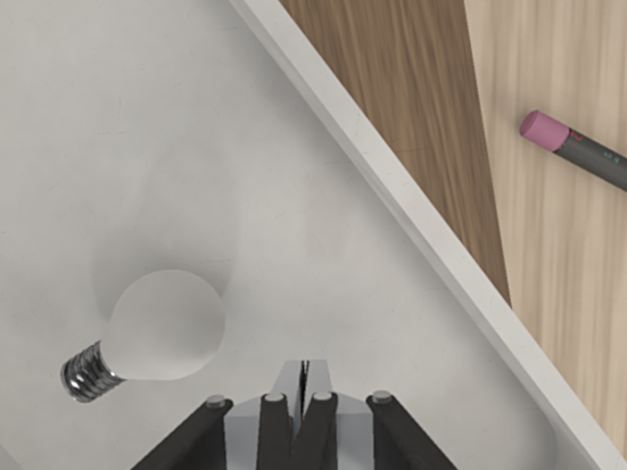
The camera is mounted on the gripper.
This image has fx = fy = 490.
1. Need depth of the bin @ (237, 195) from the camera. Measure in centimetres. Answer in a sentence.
The camera sees the bin @ (237, 195) at a depth of 18.1 cm.
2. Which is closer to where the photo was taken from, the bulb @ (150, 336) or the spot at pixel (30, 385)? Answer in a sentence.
Comparing the bulb @ (150, 336) with the spot at pixel (30, 385), the nearer to the camera is the bulb @ (150, 336).
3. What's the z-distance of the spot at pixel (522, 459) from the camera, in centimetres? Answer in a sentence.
The estimated depth of the spot at pixel (522, 459) from the camera is 18.8 cm.
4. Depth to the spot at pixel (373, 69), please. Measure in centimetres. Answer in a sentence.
Along the camera's viewing axis, the spot at pixel (373, 69) is 17.8 cm out.
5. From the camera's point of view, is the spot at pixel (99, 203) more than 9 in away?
Nope
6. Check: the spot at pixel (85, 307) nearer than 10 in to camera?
Yep
